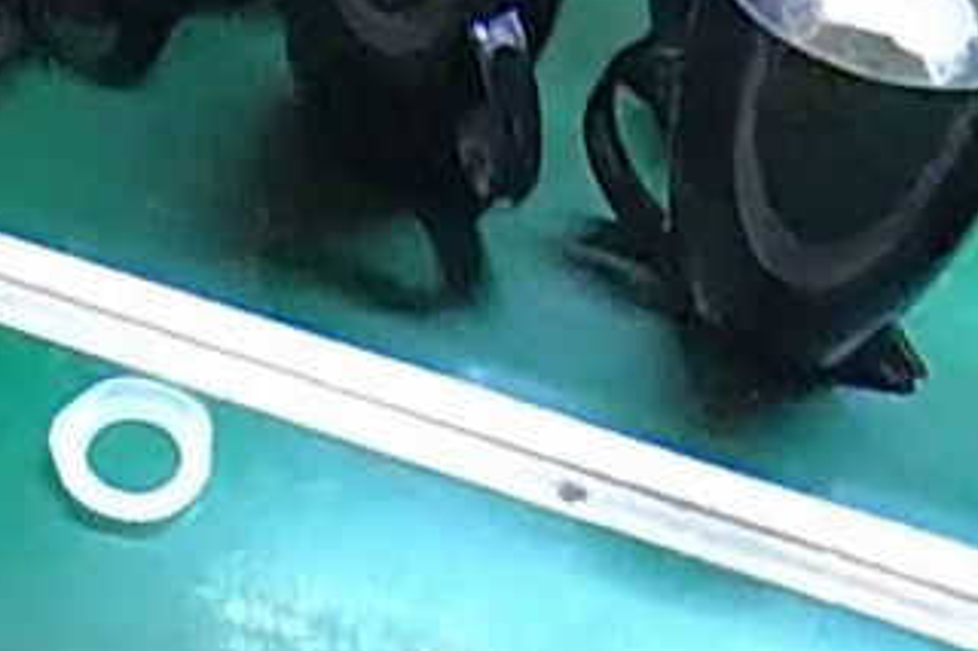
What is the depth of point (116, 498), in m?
0.655
